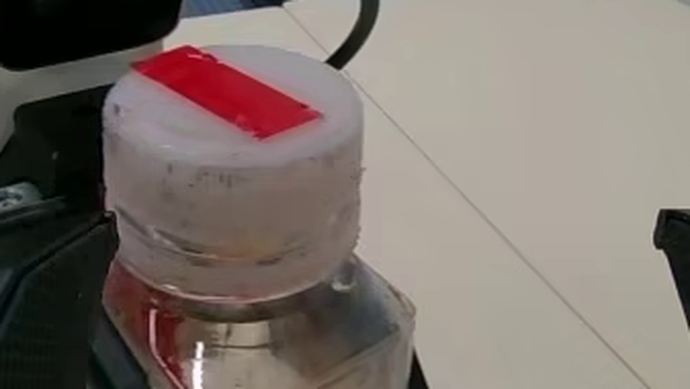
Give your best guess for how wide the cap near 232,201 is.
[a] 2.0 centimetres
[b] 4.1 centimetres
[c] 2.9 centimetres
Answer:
b
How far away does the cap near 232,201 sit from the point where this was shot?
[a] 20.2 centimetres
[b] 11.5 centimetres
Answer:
b
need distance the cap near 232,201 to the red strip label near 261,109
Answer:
1.9 centimetres.
